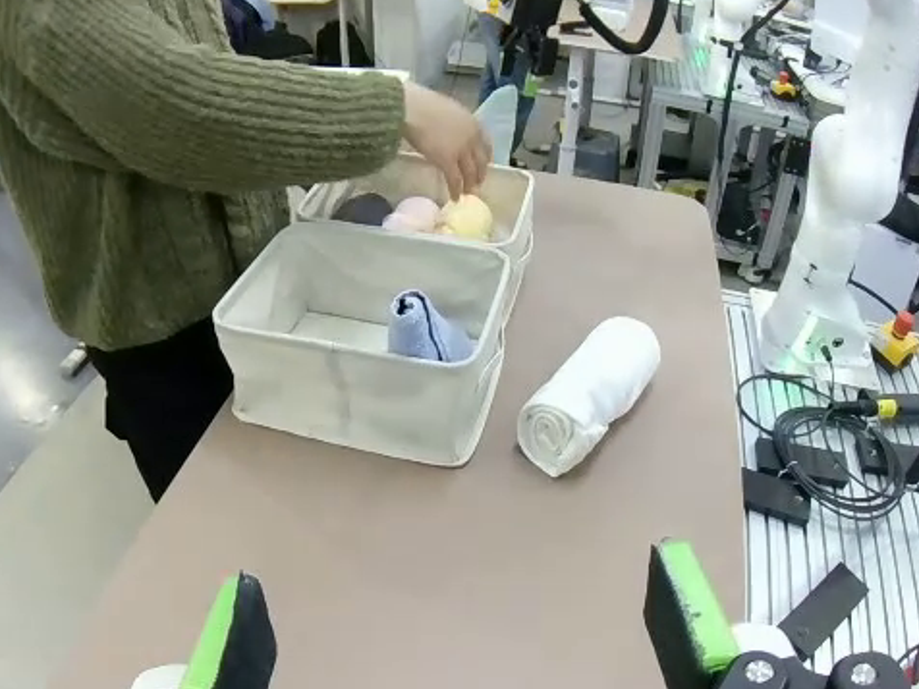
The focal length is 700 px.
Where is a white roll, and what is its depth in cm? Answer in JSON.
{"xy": [603, 379], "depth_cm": 71.0}
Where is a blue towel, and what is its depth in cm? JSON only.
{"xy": [417, 334], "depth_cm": 64.5}
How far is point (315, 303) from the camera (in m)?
0.918
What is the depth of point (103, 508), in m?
1.785
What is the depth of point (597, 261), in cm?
101.5
